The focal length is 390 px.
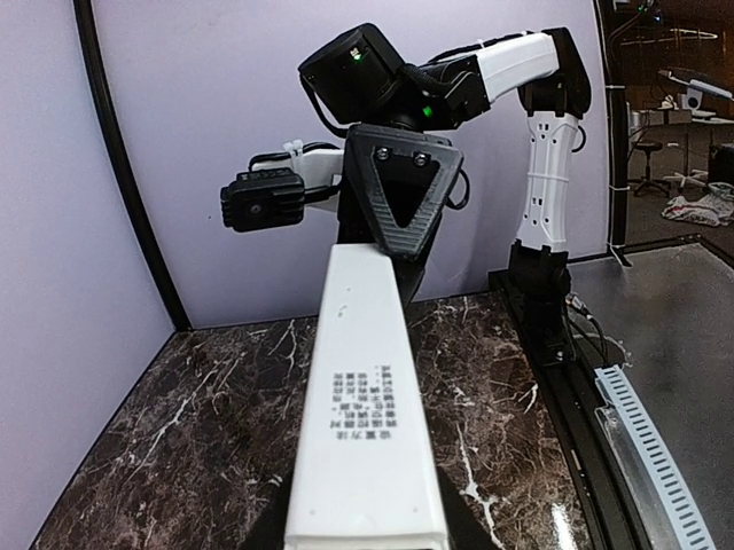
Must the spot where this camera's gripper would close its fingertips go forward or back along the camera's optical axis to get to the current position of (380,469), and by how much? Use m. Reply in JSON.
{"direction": "back", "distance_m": 0.022}

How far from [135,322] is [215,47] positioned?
1.907 ft

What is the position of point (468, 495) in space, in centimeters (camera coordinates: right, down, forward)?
(2.4, 4.8, 7.4)

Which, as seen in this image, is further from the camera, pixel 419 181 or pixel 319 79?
pixel 319 79

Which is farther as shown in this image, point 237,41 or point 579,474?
point 237,41

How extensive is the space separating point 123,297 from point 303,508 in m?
0.809

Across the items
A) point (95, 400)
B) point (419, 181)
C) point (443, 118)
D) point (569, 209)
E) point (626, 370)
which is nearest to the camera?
point (419, 181)

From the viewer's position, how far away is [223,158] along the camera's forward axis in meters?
0.729

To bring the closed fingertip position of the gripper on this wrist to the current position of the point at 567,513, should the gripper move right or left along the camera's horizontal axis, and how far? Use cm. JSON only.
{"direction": "right", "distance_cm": 21.0}

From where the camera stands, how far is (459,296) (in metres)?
0.747

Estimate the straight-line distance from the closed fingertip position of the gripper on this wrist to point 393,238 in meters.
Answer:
0.111

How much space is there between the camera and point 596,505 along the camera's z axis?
30.7 centimetres

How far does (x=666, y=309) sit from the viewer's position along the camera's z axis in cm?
53.0

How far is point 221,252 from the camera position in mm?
823

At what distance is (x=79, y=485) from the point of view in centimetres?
44.4

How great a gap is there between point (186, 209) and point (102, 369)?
0.377 m

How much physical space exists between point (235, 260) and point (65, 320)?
38.3cm

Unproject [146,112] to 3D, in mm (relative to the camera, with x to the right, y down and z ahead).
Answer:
(-442, -343, 693)

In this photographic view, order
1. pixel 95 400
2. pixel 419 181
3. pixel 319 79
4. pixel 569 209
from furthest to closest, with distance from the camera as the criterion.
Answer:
pixel 569 209 > pixel 95 400 > pixel 319 79 > pixel 419 181

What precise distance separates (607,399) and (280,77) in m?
0.735

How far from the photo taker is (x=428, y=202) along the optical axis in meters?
0.191

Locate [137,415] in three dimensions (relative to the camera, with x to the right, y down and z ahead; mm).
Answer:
(-387, 243, 587)

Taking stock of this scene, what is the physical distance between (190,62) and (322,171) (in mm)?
603

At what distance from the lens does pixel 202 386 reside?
0.636m

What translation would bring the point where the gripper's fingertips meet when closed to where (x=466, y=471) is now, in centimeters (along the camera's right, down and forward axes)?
(12.0, 16.6, 30.3)

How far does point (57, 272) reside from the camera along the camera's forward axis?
21.67 inches
